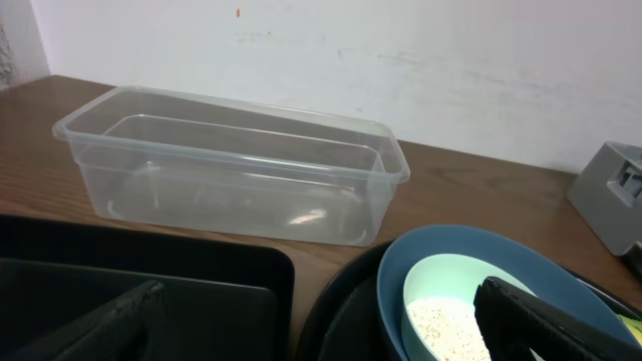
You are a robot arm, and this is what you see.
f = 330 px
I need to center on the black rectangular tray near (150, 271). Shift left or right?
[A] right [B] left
[B]
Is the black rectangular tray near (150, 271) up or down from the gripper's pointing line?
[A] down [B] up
[A]
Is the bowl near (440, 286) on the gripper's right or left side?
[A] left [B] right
[B]
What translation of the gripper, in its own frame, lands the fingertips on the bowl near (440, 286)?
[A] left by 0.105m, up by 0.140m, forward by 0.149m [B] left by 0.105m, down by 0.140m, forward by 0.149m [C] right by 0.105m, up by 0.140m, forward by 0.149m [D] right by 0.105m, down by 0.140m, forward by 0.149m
[D]
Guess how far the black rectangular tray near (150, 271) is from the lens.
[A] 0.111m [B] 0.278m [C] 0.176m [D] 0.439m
[B]
